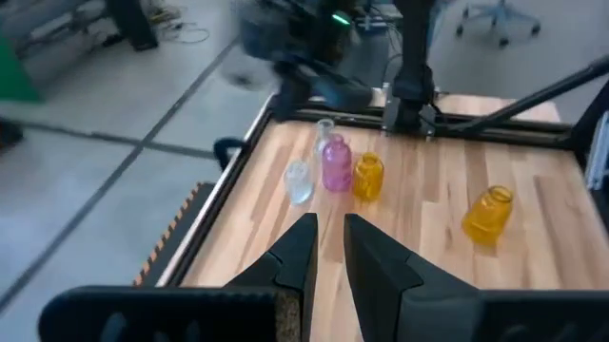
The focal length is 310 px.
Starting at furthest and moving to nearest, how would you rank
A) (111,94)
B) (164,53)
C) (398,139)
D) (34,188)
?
1. (164,53)
2. (111,94)
3. (34,188)
4. (398,139)

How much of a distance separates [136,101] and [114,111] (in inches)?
7.64

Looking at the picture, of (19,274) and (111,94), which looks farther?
(111,94)

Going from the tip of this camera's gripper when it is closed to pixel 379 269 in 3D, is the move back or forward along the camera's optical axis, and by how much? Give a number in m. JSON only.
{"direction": "back", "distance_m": 0.038}

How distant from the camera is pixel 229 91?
8.676ft

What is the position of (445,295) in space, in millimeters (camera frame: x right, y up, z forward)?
(22, -19, 49)

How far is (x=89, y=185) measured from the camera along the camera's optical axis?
1989 mm

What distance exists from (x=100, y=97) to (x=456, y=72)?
3.11 m

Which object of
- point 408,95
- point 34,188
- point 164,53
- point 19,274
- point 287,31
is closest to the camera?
point 287,31

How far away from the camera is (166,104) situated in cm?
258.8

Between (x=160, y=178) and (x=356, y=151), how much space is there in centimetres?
163.3

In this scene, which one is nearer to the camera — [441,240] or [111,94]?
[441,240]

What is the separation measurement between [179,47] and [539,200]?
357.1cm

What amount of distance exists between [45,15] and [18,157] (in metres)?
1.47

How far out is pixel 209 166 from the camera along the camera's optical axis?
6.632 feet

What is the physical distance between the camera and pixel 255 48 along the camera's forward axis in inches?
10.77

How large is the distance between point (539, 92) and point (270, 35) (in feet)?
2.04

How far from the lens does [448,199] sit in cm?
63.2

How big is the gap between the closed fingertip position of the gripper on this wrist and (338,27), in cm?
23.6

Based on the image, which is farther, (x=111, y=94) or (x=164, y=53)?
(x=164, y=53)

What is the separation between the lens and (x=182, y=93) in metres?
2.67

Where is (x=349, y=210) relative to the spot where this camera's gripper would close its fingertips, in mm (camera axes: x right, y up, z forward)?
(79, -57, 526)

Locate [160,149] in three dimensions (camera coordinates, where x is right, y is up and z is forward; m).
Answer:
(-1.040, 0.170, 2.185)

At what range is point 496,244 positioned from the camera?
0.56 meters

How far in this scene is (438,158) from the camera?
2.327ft

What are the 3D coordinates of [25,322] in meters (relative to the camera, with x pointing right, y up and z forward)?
(-1.300, -0.691, 1.414)

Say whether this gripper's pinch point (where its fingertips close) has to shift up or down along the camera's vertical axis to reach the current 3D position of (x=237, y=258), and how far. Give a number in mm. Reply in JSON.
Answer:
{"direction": "down", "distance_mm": 143}
